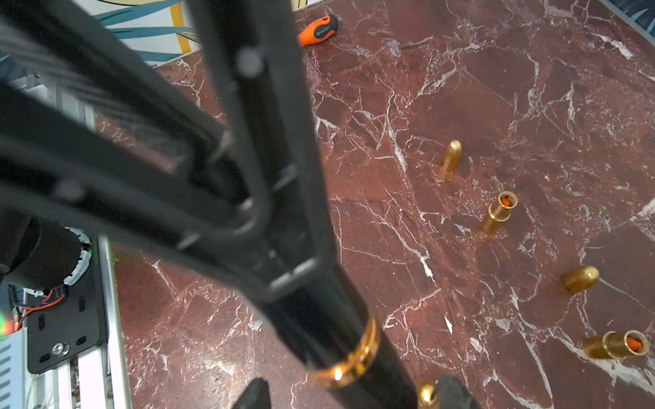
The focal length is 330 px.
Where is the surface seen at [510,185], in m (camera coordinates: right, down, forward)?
(0.204, -0.020, 0.356)

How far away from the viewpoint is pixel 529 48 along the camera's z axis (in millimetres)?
429

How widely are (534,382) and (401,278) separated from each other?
0.14m

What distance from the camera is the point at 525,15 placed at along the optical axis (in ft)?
1.49

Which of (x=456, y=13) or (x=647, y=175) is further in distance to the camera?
(x=456, y=13)

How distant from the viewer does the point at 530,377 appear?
281mm

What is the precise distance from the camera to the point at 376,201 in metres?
0.37

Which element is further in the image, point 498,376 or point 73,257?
point 73,257

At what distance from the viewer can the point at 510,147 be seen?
14.72 inches

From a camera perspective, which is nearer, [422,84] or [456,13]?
[422,84]

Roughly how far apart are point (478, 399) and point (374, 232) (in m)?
0.17

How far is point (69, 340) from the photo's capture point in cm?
34.8

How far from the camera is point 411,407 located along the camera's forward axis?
0.09 metres

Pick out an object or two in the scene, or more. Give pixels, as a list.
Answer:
- band (358, 363)

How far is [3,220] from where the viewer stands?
286mm

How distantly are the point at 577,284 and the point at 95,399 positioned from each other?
0.46 meters

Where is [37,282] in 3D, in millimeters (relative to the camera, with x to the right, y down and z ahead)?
(-278, 70, 344)
